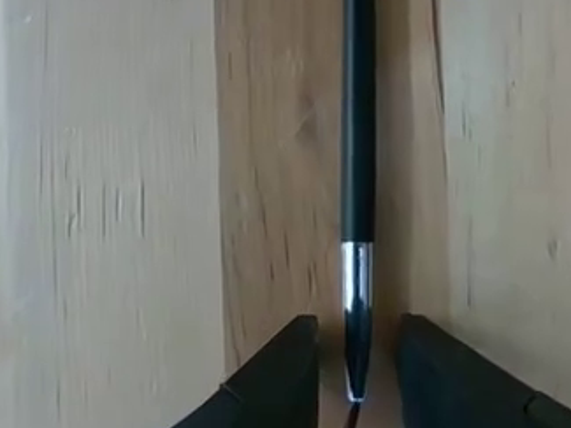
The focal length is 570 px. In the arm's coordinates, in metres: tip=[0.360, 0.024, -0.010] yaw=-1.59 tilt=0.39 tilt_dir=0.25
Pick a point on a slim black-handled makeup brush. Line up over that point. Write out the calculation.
Slim black-handled makeup brush: pixel (357, 139)
Where the gripper would land: (369, 348)
Error right in the picture ≈ -0.002 m
Error up in the picture ≈ 0.036 m
Picture right, in the arm's axes = (cos(yaw), sin(yaw)) = (cos(-1.59), sin(-1.59)) = (-0.019, -1.000)
Picture up, in the arm's axes = (-sin(yaw), cos(yaw)) = (1.000, -0.019)
Move = error right × picture right + error up × picture up = -0.002 × (-0.019, -1.000) + 0.036 × (1.000, -0.019) = (0.036, 0.001) m
Goal = tip + move = (0.360, 0.024) + (0.036, 0.001) = (0.396, 0.025) m
Distance to move = √(0.036² + 0.001²) = 0.036 m
Lined up before moving (within 0.02 m)? 0.036 ≥ 0.02, so no
